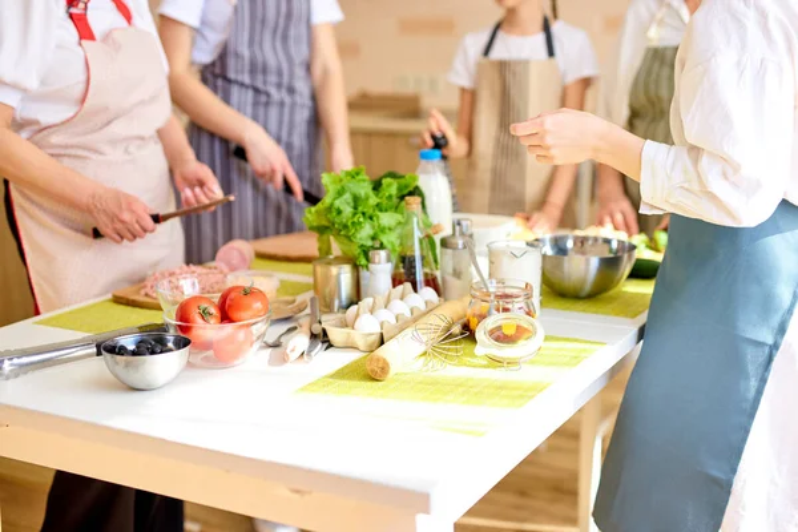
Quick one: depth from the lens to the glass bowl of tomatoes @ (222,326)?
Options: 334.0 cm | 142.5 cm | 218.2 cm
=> 218.2 cm
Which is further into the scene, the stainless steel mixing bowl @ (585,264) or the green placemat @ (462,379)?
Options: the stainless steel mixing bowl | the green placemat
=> the stainless steel mixing bowl
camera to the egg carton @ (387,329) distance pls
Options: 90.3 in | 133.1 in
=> 90.3 in
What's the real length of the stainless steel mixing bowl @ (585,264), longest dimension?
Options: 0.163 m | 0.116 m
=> 0.163 m
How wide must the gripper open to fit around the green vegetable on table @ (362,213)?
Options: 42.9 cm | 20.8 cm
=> 20.8 cm
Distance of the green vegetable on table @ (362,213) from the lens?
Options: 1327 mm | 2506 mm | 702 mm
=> 2506 mm
